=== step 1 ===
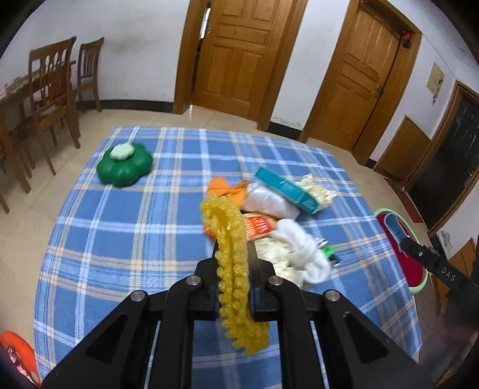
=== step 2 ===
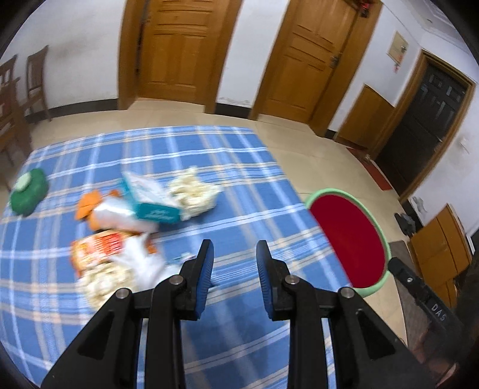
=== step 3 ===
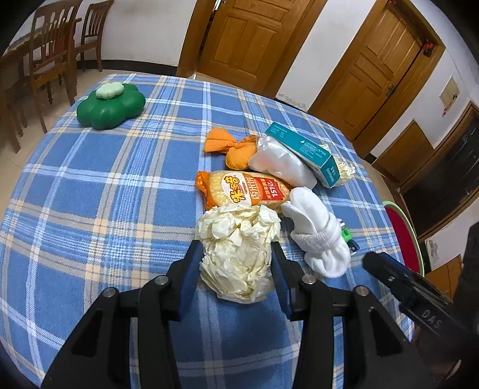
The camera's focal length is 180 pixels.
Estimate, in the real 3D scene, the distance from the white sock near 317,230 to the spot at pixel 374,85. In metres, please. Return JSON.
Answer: {"value_m": 2.290}
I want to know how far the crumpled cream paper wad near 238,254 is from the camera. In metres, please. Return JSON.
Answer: {"value_m": 0.102}
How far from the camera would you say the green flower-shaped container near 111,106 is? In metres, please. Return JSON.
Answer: {"value_m": 0.157}
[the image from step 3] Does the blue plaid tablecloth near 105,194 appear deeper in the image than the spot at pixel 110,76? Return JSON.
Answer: {"value": false}
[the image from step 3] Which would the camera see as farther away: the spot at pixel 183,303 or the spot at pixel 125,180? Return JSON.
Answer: {"value": "spot at pixel 125,180"}
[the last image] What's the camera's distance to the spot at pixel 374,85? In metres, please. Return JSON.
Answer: {"value_m": 1.329}
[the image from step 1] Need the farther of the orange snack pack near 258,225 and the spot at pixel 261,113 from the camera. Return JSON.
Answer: {"value": "spot at pixel 261,113"}
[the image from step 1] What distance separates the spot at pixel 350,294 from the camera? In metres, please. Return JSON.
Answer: {"value_m": 0.186}
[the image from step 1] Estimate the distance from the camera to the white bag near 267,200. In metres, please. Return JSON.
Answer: {"value_m": 0.216}
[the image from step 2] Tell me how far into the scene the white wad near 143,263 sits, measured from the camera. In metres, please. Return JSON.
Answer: {"value_m": 0.137}
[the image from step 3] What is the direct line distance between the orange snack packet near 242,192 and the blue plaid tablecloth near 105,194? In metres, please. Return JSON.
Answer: {"value_m": 0.120}
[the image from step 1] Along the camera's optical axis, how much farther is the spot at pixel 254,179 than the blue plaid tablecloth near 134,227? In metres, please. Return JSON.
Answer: {"value_m": 0.107}
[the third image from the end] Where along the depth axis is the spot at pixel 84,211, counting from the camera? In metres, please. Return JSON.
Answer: {"value_m": 0.189}
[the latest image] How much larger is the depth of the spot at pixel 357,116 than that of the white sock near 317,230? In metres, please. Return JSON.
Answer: {"value_m": 1.578}
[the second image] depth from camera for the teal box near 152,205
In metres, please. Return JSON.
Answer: {"value_m": 0.159}
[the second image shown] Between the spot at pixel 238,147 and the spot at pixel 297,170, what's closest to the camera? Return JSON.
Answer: {"value": "spot at pixel 238,147"}
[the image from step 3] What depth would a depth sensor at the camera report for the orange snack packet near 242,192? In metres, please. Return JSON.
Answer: {"value_m": 0.150}
